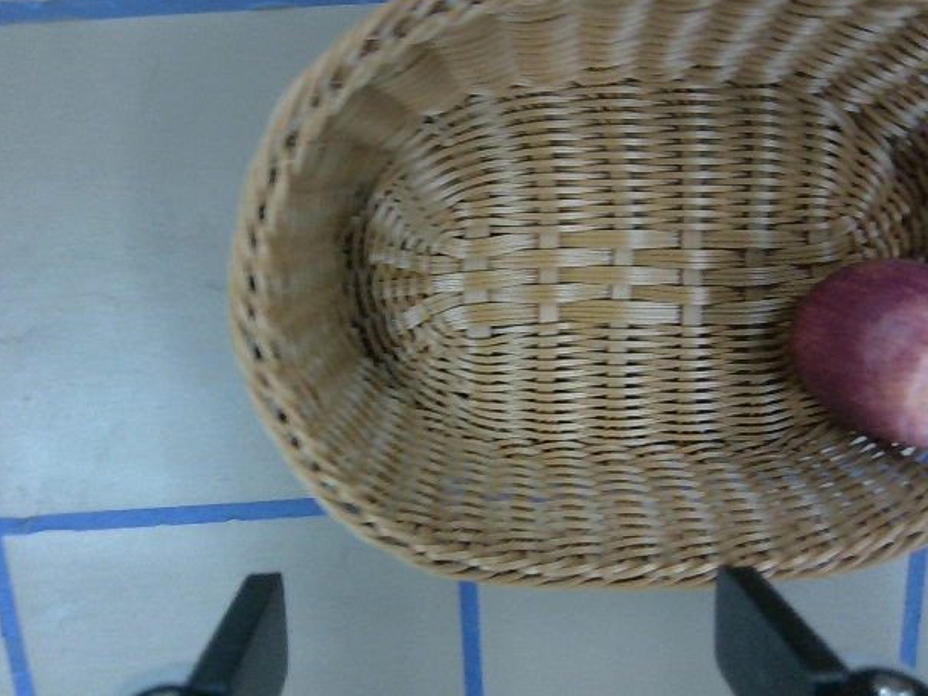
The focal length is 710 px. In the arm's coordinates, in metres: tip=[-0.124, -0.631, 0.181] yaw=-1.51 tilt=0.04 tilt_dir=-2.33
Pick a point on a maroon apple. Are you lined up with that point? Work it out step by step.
Maroon apple: at (861, 322)
Where the gripper would land: (458, 400)
Error right in the picture ≈ 0.161 m
Error up in the picture ≈ 0.038 m
Picture right, in the arm's axes = (cos(yaw), sin(yaw)) = (cos(-1.51), sin(-1.51)) = (0.061, -0.998)
Picture up, in the arm's axes = (-sin(yaw), cos(yaw)) = (0.998, 0.061)
Move = error right × picture right + error up × picture up = 0.161 × (0.061, -0.998) + 0.038 × (0.998, 0.061) = (0.048, -0.158) m
Goal = tip + move = (-0.124, -0.631) + (0.048, -0.158) = (-0.076, -0.789) m
Distance to move = √(0.048² + (-0.158)²) = 0.165 m
Lined up (within 0.02 m)? 0.165 ≥ 0.02, so no
